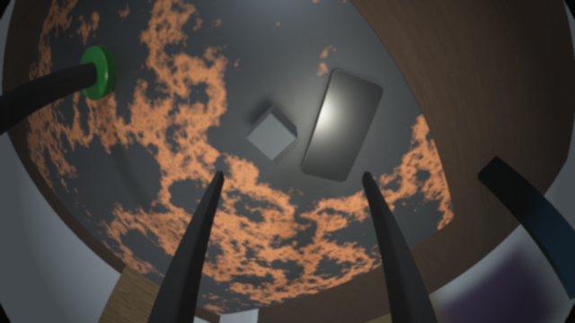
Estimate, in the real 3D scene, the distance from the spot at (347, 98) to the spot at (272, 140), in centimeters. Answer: 10.1 centimetres
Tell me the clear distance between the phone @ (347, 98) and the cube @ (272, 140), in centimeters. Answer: 2.0 centimetres
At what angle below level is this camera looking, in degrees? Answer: 61 deg
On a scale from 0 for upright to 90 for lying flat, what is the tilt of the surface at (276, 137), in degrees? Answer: 90 deg
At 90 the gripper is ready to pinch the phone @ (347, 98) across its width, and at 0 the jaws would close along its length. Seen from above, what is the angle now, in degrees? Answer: 75 deg
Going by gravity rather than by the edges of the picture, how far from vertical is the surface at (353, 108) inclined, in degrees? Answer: 90 deg
